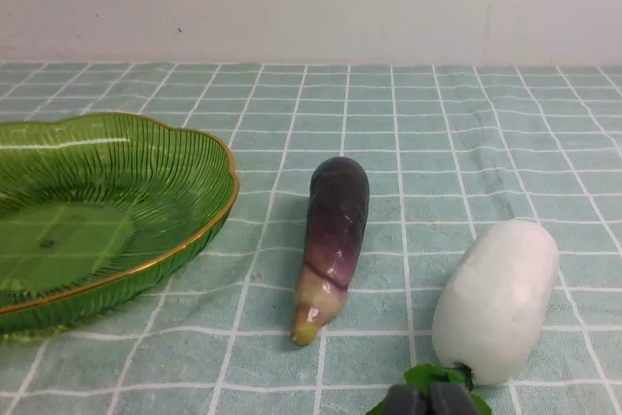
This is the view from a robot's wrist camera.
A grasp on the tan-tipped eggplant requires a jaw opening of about 3 centimeters.
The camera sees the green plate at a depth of 44 centimeters.
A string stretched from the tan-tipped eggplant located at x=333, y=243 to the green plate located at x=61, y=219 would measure 21 centimeters.
